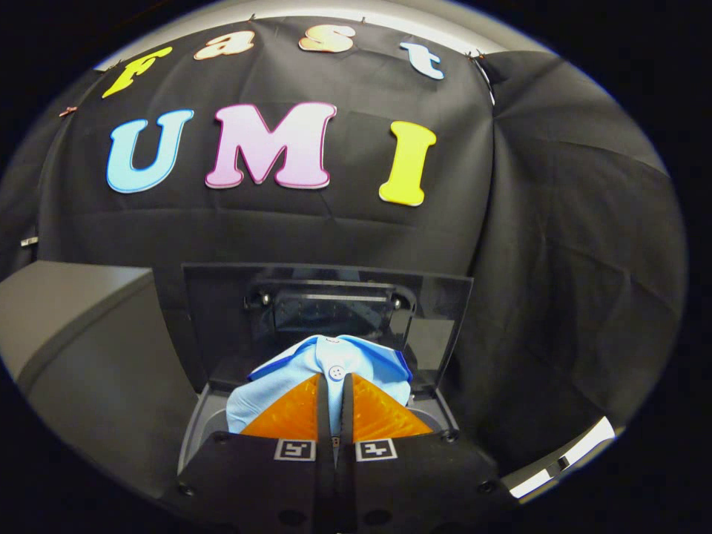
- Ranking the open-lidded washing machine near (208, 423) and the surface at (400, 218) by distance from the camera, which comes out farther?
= surface at (400, 218)
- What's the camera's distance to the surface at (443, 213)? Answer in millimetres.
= 738
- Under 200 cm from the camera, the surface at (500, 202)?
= Yep
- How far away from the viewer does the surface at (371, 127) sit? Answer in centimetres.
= 60.6
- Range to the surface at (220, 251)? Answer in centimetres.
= 61.0
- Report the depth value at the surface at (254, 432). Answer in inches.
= 2.6
